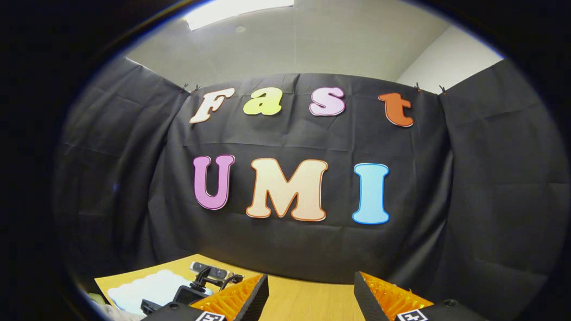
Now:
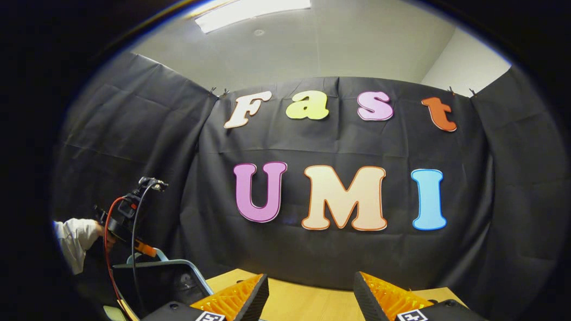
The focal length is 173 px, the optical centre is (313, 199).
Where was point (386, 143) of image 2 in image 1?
[332, 137]
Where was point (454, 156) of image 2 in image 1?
[405, 152]
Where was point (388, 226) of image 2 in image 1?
[326, 218]
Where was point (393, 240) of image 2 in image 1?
[332, 231]
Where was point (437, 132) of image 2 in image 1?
[390, 127]
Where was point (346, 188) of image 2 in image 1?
[287, 180]
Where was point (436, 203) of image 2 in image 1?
[378, 198]
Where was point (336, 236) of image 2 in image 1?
[277, 224]
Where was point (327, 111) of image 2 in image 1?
[279, 107]
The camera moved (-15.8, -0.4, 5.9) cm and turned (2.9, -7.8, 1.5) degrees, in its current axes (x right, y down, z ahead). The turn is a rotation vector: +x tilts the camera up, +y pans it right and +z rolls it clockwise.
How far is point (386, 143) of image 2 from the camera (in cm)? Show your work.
In image 1: (332, 137)
Lens distortion: too large to triangulate
Depth by eye ~ 73.9 cm
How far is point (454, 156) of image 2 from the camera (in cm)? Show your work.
In image 1: (405, 152)
Lens distortion: too large to triangulate
Depth by eye ~ 63.3 cm
